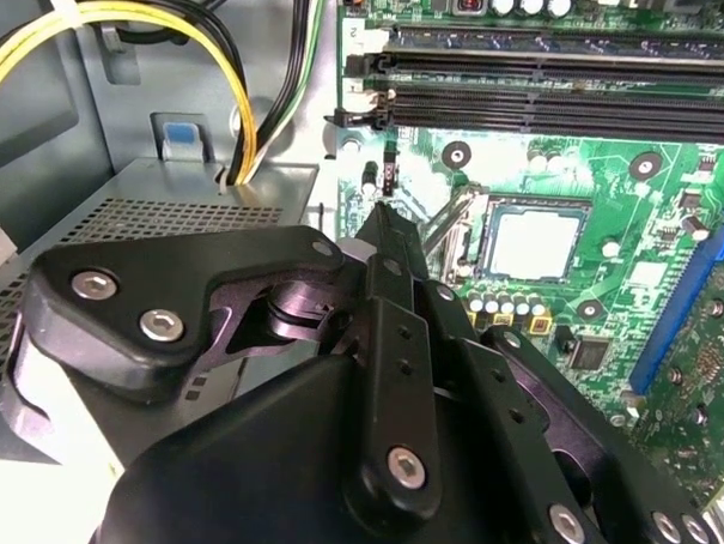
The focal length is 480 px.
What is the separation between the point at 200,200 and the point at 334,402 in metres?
0.13

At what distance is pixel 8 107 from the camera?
158 mm

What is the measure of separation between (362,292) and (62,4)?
0.328 feet

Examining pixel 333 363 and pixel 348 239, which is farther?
pixel 348 239

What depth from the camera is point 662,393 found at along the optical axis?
0.758 feet

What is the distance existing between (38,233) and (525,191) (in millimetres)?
198

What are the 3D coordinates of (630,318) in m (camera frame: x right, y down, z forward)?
(0.132, 0.023, 0.235)

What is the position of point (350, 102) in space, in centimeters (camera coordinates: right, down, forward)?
(-0.4, -6.1, 17.0)

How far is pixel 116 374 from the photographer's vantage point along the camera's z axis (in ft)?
0.22

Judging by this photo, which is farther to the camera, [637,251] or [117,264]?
[637,251]

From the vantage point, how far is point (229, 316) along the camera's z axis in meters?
0.10

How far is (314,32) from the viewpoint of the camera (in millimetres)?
168

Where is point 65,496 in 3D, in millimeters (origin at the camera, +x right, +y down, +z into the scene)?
(-62, 47, 97)

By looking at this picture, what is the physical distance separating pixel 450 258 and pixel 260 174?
0.308ft

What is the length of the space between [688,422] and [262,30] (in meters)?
0.24

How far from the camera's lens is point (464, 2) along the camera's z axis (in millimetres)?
156

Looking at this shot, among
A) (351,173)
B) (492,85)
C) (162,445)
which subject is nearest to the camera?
(162,445)

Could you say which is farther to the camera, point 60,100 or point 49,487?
point 60,100

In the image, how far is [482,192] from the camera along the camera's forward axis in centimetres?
20.1

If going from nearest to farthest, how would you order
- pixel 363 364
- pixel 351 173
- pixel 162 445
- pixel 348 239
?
pixel 162 445, pixel 363 364, pixel 348 239, pixel 351 173

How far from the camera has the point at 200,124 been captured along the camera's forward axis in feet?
0.67

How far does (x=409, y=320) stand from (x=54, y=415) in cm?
6.6

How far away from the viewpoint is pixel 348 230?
219 millimetres
